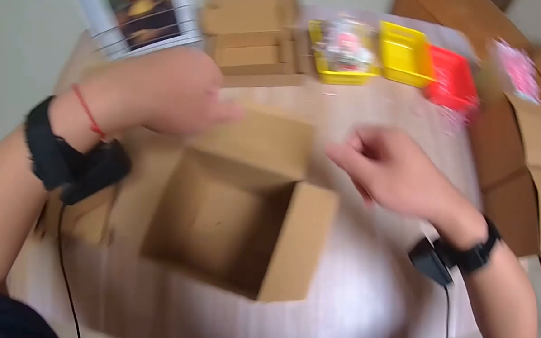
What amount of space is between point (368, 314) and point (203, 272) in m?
0.282

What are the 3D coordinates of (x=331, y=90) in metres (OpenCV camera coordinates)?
(0.123, -0.159, 0.542)

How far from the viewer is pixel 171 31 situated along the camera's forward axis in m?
0.562

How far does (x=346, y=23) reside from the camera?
1.544 feet

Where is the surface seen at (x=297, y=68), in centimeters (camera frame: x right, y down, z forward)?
(5.5, -20.2, 53.9)

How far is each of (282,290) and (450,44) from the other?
32.00 inches

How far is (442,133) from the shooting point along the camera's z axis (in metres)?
0.523

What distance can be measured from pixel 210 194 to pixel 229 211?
43mm

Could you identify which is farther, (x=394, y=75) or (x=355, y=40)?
(x=394, y=75)

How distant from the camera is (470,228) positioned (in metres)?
0.202

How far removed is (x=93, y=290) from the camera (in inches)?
16.04

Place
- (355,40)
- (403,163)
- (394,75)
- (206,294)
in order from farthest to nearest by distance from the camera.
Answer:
1. (394,75)
2. (355,40)
3. (206,294)
4. (403,163)

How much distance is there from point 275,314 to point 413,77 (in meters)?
0.552

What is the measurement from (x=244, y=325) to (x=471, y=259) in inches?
13.51

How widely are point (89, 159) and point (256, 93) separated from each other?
402 mm

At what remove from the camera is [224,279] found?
415 mm

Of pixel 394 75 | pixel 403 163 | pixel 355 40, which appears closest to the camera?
pixel 403 163

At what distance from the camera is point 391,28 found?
57.1 cm

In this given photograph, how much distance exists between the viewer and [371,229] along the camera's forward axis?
1.476 ft

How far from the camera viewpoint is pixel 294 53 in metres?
0.541

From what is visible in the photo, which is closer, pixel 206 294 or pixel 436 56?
pixel 206 294

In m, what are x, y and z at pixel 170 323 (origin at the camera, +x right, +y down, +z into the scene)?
(-0.166, 0.256, 0.394)
